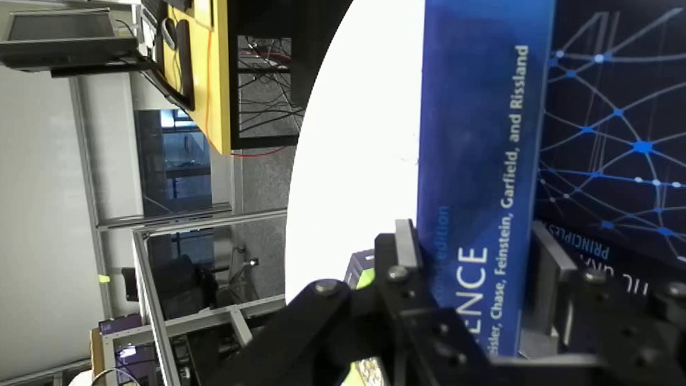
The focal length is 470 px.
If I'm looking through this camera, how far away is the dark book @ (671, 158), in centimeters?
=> 20.4 centimeters
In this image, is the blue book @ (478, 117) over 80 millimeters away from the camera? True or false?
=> true
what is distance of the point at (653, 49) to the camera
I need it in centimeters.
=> 20.6 centimeters
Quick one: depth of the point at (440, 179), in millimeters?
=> 136 millimeters
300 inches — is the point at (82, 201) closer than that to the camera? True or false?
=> true
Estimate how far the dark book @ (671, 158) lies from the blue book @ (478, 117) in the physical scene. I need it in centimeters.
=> 13.2 centimeters
